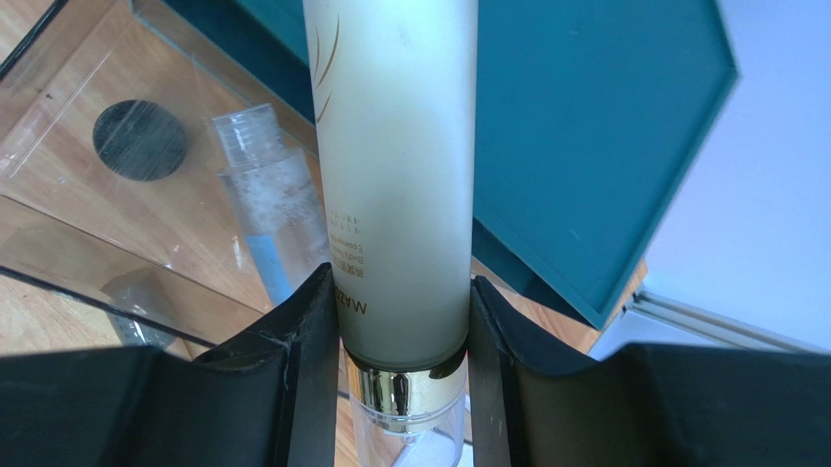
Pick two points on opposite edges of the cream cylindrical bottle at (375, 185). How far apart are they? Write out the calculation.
Actual size ≈ 3.9 cm
Edges: (323, 185), (472, 185)
Size in pixels = 472 - 323 = 149 px
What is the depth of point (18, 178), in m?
0.231
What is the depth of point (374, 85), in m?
0.092
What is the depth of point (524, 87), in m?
0.208
